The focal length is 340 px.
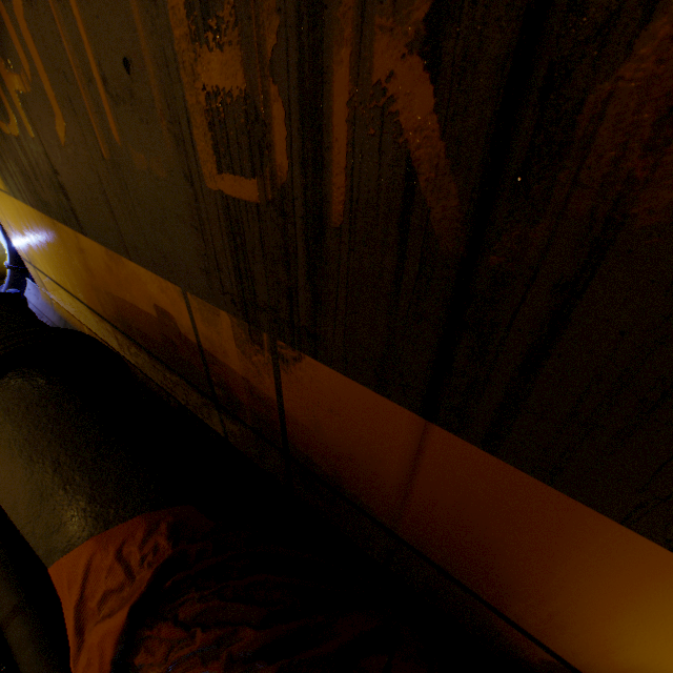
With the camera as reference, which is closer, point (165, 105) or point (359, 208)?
point (359, 208)

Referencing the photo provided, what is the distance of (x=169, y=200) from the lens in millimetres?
1689

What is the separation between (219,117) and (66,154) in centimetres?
167

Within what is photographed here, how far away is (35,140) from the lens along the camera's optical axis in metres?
2.38

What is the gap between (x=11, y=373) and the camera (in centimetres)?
175

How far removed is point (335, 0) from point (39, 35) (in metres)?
1.86

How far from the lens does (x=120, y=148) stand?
5.71 ft

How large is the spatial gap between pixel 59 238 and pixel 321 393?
10.4 feet

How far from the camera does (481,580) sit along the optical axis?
164cm

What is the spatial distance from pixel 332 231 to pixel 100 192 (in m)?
1.87

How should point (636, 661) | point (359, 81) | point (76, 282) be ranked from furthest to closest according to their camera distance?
point (76, 282)
point (636, 661)
point (359, 81)

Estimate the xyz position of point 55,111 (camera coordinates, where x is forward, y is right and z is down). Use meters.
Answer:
(1.98, -1.66, -1.32)

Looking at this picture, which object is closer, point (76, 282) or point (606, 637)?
point (606, 637)

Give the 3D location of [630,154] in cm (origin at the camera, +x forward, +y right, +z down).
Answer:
(64, 56, -34)

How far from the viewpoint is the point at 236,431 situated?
9.11ft

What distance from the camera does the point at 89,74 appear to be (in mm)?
1583

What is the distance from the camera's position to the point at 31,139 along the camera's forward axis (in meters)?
2.42

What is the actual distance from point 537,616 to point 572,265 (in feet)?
5.34

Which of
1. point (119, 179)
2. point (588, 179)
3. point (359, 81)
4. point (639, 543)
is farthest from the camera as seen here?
point (119, 179)

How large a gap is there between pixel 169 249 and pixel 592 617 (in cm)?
259

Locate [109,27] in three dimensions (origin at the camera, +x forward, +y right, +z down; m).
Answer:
(1.34, -0.91, -1.23)

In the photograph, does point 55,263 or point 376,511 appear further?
point 55,263

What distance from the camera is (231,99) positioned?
115cm
